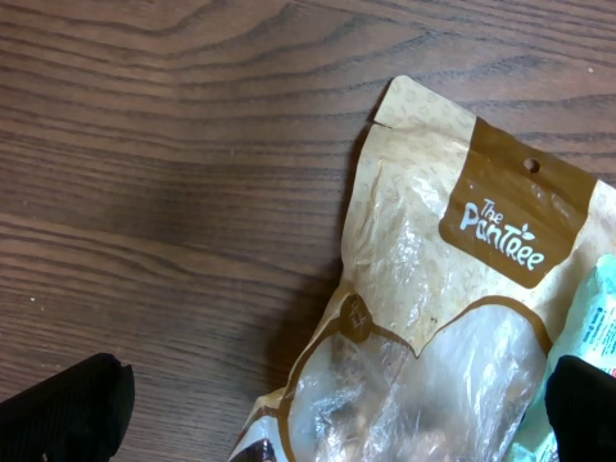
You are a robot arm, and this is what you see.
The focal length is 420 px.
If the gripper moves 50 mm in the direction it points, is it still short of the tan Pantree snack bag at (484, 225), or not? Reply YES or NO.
YES

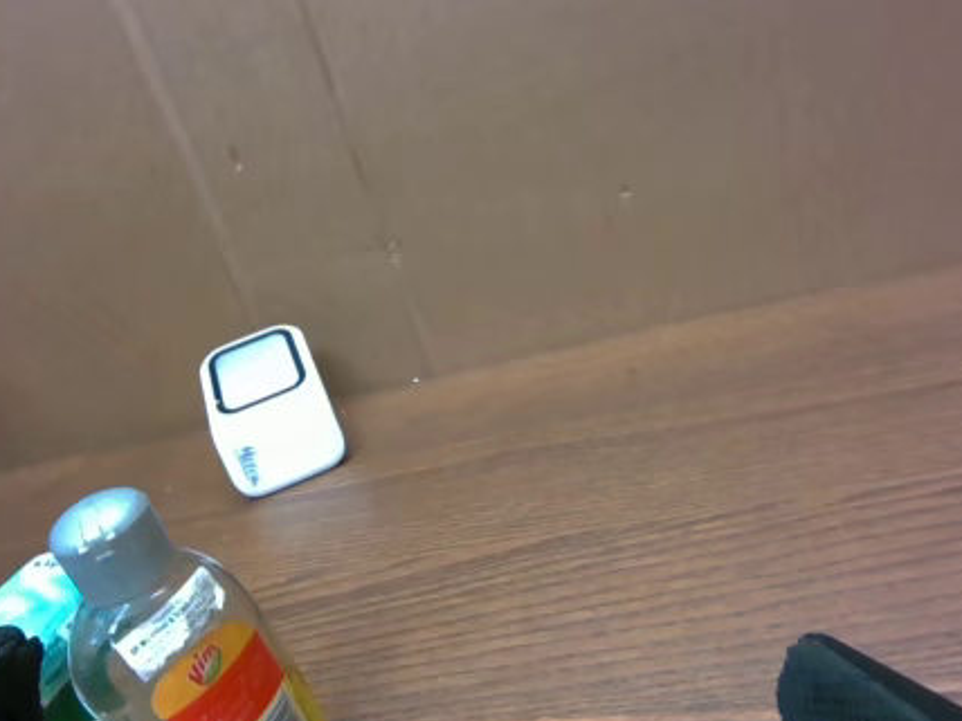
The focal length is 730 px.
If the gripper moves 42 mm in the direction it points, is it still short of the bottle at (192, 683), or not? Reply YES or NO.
YES

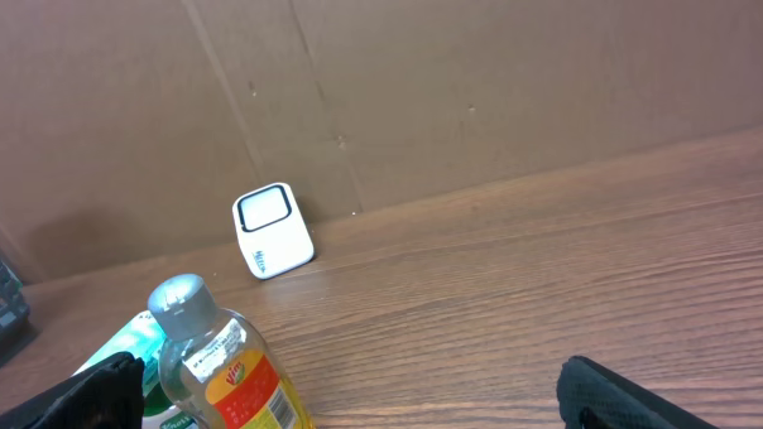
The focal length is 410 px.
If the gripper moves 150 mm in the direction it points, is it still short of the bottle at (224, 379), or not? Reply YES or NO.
NO

